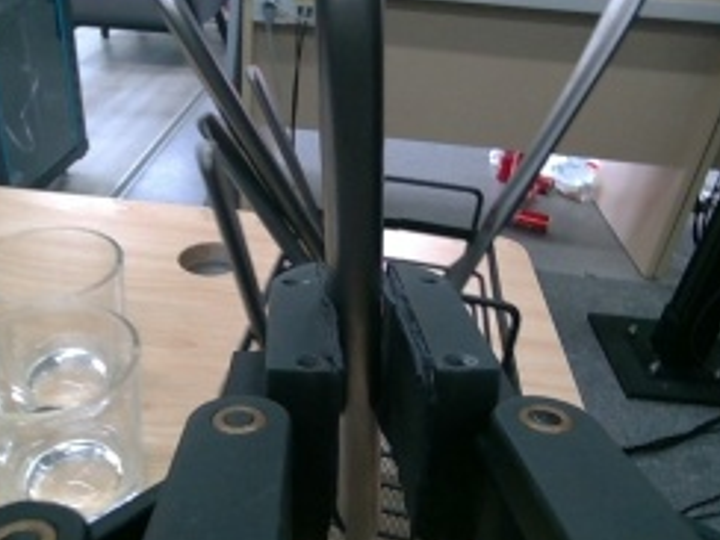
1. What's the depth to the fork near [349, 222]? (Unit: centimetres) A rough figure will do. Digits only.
9
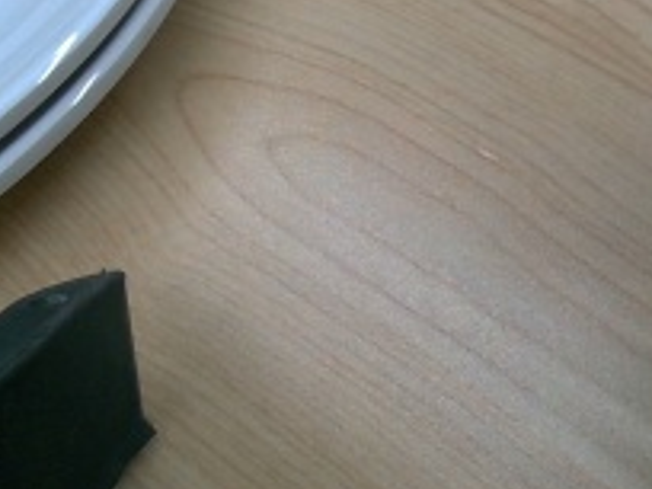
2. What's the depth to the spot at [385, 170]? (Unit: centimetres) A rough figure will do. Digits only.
11
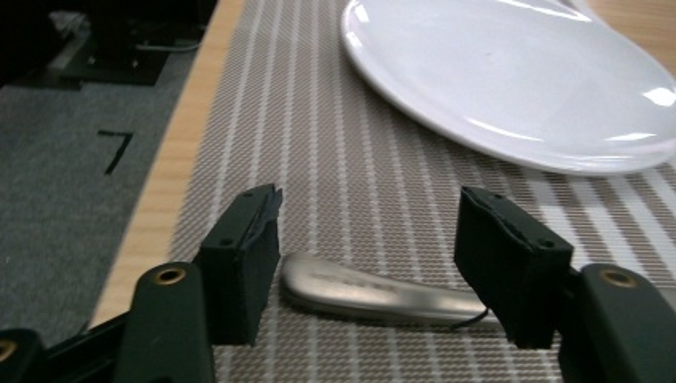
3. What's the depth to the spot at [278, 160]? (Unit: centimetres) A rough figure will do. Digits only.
15
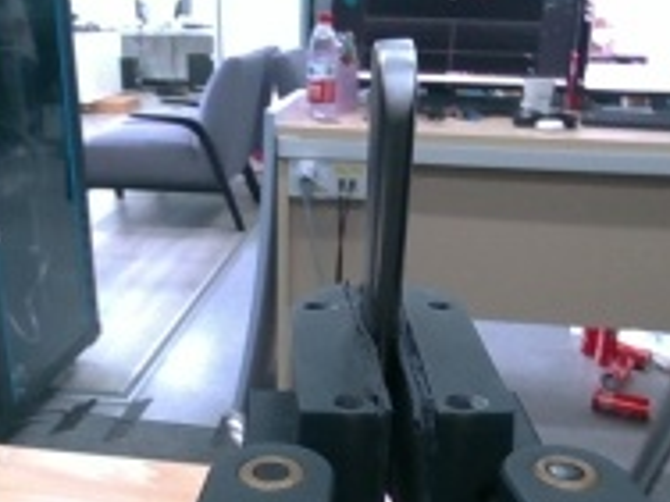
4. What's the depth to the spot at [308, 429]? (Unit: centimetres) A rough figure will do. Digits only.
8
